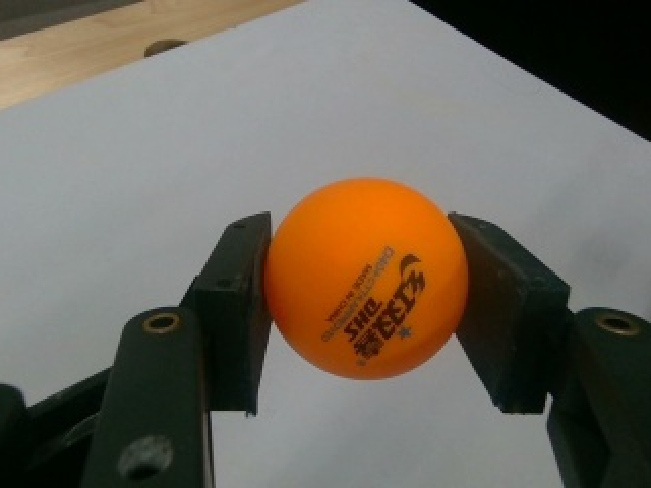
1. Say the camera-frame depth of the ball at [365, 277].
The ball at [365, 277] lies at roughly 8.1cm from the camera.
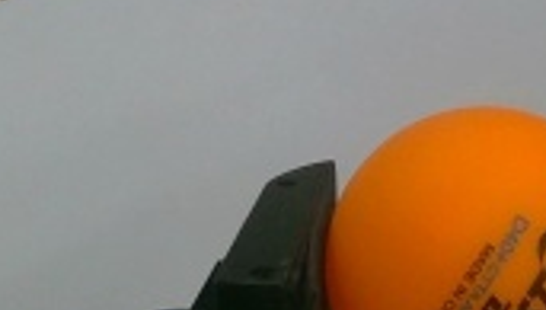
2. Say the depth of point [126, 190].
Point [126, 190] lies at roughly 27.3cm from the camera.
